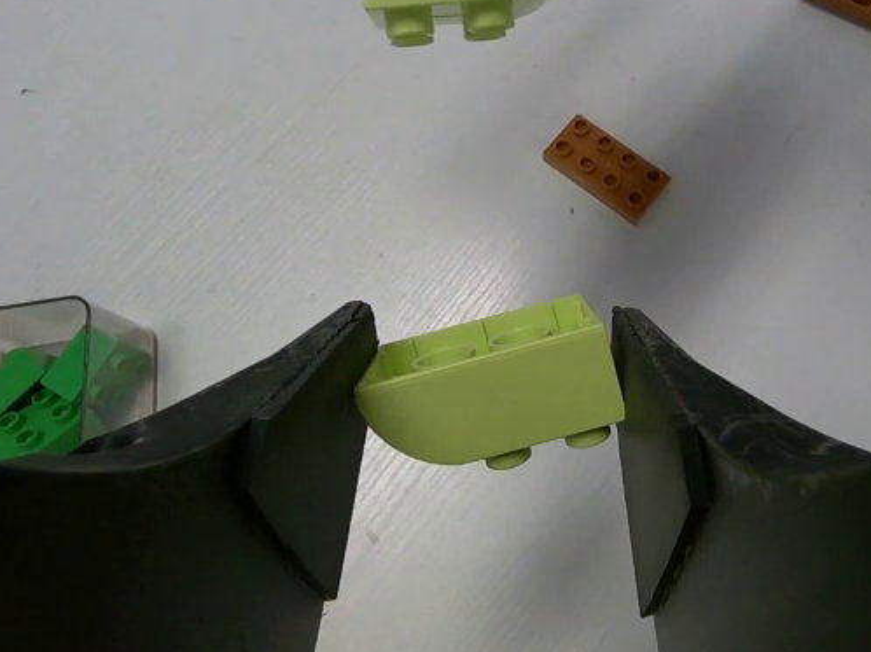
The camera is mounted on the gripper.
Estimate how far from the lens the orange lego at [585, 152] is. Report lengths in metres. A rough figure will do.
0.37 metres
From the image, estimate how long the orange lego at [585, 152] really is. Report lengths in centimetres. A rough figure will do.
6 centimetres
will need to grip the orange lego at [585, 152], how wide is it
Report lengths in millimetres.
32 millimetres
